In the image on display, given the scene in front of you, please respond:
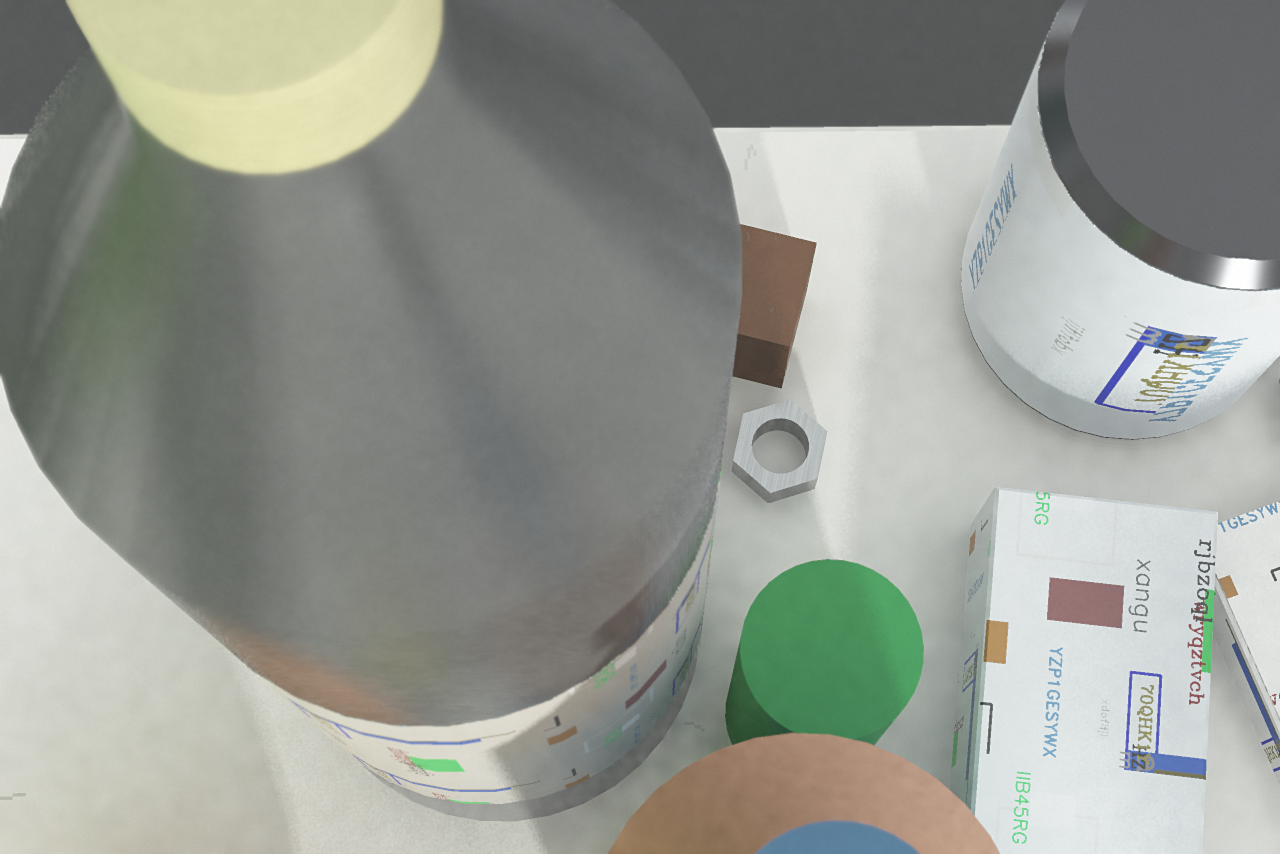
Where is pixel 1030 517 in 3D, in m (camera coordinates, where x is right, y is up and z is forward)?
(0.081, -0.019, 0.437)

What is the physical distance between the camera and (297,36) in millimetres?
168

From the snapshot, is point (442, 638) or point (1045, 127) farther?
point (1045, 127)

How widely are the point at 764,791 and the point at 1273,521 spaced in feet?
0.65

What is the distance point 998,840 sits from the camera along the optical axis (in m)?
0.42

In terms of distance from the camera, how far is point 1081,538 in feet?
1.43

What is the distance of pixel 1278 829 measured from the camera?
0.46 meters

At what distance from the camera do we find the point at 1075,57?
38.6 cm

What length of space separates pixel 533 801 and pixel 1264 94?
19.6cm

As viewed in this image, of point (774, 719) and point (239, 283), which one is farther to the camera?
point (774, 719)

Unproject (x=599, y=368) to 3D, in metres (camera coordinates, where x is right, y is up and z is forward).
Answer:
(-0.004, 0.006, 0.222)

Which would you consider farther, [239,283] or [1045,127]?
[1045,127]

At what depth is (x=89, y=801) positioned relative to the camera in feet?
1.51

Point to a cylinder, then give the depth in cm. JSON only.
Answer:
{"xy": [825, 655], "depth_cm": 38.2}

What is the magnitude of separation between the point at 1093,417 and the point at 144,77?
0.33 meters

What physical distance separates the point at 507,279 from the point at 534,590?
0.04m

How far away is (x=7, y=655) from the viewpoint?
46.8cm

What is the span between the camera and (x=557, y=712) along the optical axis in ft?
1.06
